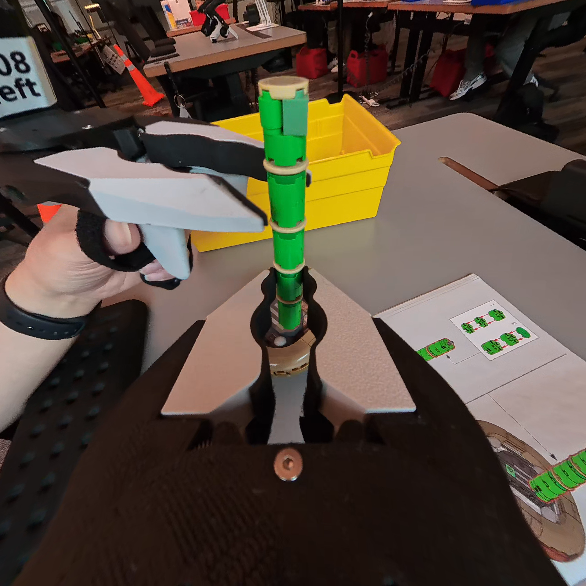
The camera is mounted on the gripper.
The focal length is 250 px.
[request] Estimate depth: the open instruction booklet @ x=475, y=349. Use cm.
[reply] 22.3 centimetres.
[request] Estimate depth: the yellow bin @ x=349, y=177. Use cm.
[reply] 29.8 centimetres.
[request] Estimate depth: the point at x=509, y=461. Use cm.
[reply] 16.6 centimetres.
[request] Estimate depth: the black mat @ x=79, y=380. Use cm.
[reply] 23.3 centimetres.
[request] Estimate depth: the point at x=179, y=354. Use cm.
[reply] 8.1 centimetres.
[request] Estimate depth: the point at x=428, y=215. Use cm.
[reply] 34.7 centimetres.
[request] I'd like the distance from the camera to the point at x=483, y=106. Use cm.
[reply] 223.0 centimetres.
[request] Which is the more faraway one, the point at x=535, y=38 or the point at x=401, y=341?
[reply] The point at x=535, y=38.
